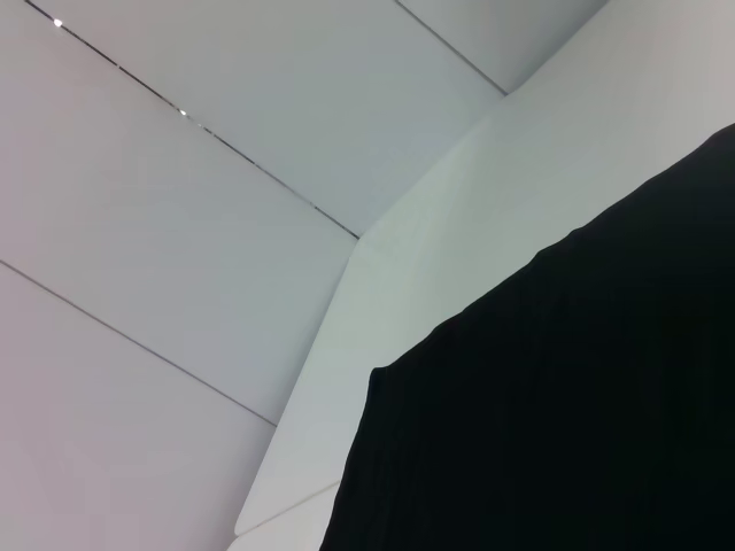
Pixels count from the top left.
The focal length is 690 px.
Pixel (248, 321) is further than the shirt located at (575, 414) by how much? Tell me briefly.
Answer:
Along the optical axis, pixel (248, 321) is offset behind the shirt located at (575, 414) by 677 mm.
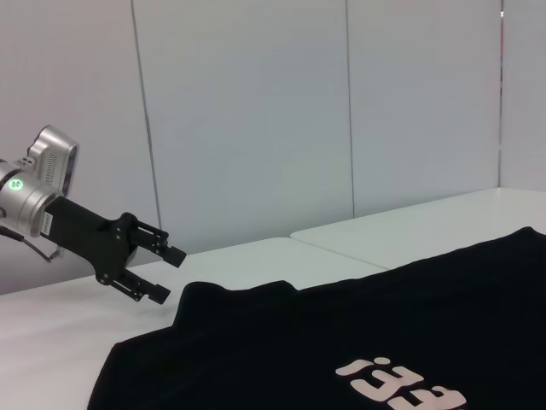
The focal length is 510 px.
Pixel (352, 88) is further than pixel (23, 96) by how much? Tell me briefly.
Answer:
Along the optical axis, pixel (352, 88) is offset behind pixel (23, 96) by 248 mm.
